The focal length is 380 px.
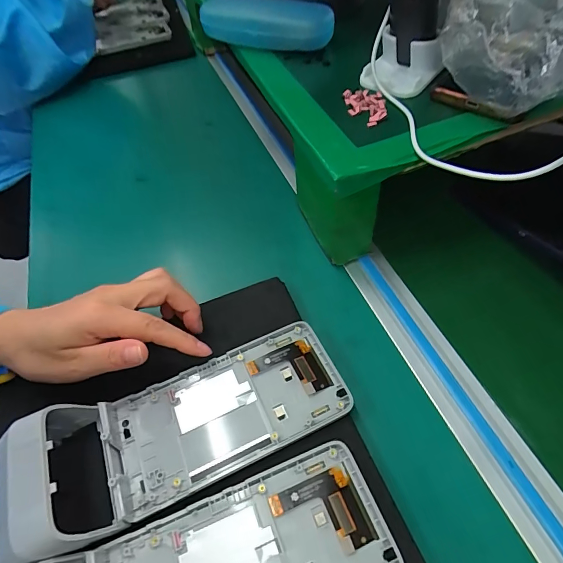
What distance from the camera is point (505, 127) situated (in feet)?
0.99

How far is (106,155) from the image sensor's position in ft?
2.36

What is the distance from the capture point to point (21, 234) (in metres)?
0.80

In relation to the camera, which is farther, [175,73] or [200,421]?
[175,73]

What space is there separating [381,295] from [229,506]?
0.670 feet

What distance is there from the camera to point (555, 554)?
9.03 inches

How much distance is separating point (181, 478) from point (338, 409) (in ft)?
0.38

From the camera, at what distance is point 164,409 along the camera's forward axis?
0.28 m

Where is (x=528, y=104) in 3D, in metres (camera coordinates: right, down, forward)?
(0.180, -0.129, 0.275)

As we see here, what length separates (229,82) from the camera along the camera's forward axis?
0.62 m

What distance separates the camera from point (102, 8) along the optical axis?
0.80 metres

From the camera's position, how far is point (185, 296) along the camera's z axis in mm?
294

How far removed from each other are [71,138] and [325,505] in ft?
2.35

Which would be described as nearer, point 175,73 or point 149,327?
point 149,327

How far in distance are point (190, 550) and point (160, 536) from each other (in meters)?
0.02

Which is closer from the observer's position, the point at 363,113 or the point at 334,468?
the point at 334,468

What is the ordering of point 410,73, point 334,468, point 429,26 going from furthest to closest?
point 410,73, point 429,26, point 334,468

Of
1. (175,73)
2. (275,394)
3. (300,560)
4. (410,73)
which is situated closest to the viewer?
(300,560)

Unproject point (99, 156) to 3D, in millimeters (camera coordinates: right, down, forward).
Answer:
(-350, -241, 715)

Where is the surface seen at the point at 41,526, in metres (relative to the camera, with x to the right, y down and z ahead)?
(-0.129, 0.132, 0.205)

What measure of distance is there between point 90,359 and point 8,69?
21.09 inches

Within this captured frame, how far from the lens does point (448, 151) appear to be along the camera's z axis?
299mm
